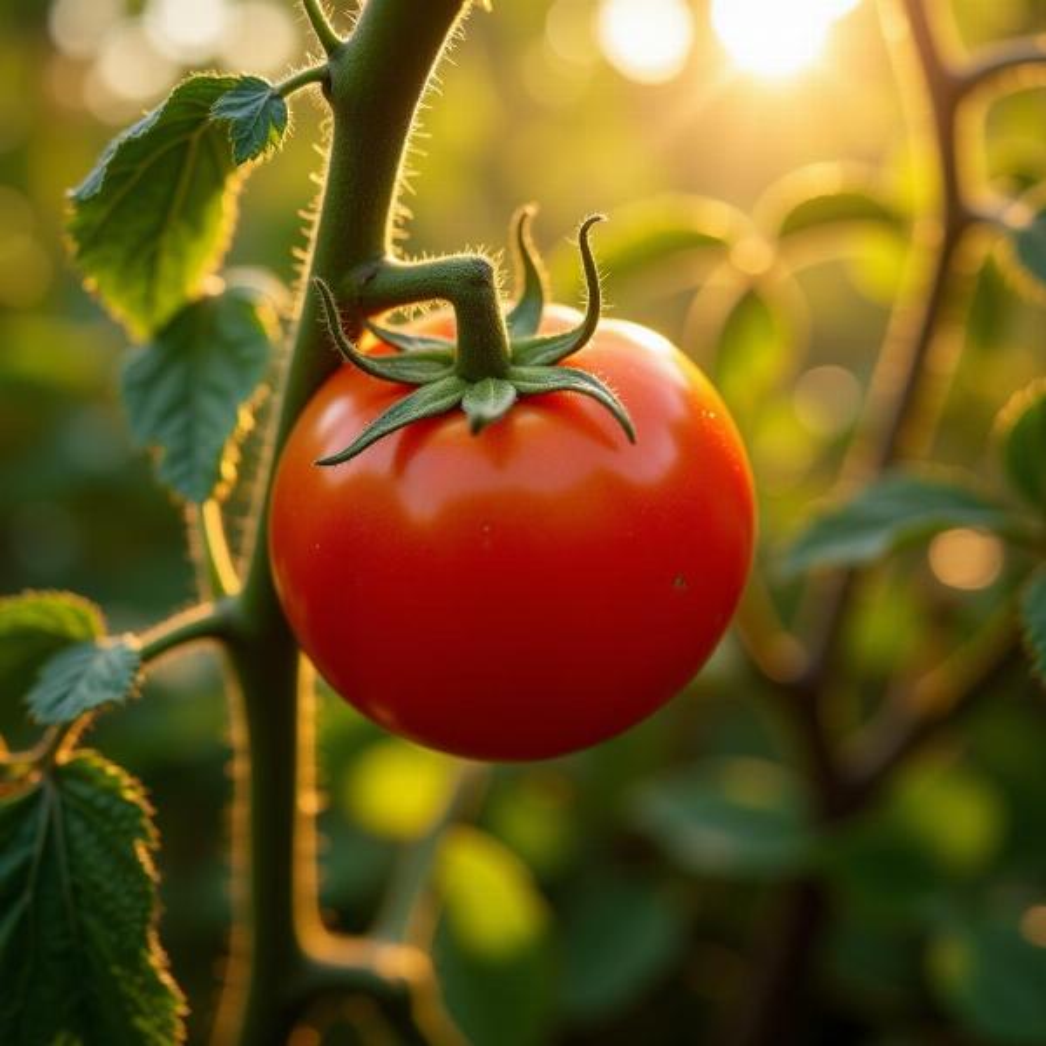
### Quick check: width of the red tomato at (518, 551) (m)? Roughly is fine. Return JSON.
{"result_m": 0.07}

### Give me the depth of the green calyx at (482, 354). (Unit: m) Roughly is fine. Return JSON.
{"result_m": 0.30}

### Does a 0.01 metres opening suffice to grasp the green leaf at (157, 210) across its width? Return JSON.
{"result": false}

